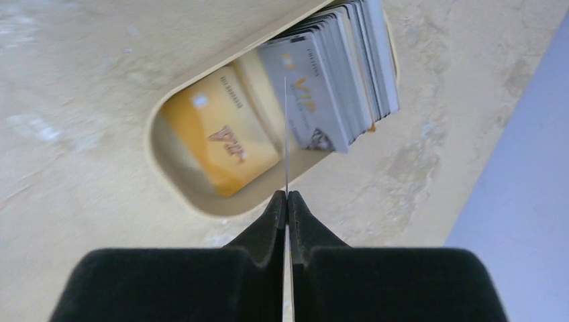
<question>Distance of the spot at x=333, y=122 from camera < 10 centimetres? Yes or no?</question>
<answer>No.</answer>
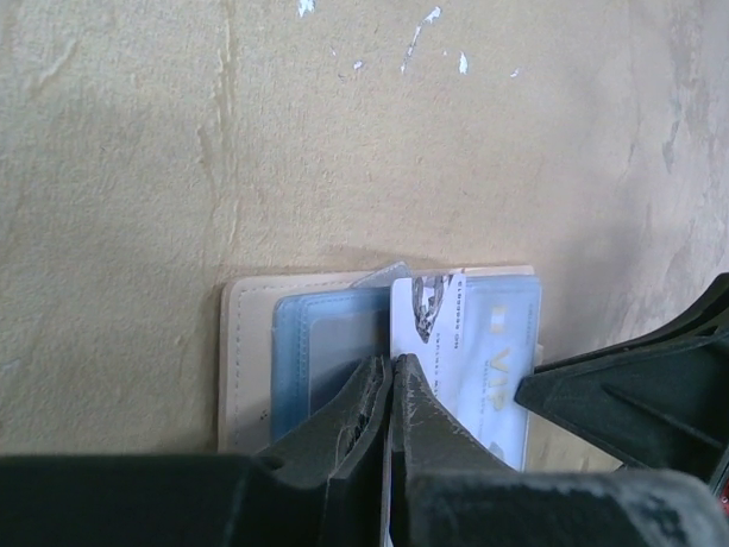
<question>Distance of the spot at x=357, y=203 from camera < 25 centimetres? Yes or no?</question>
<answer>Yes.</answer>
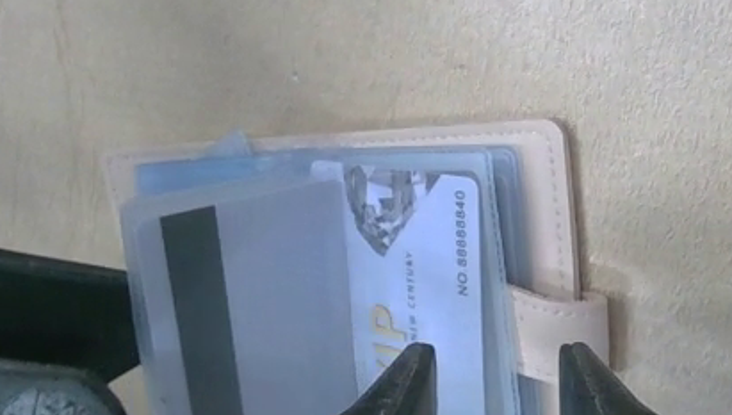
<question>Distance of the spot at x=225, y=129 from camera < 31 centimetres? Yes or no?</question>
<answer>Yes.</answer>
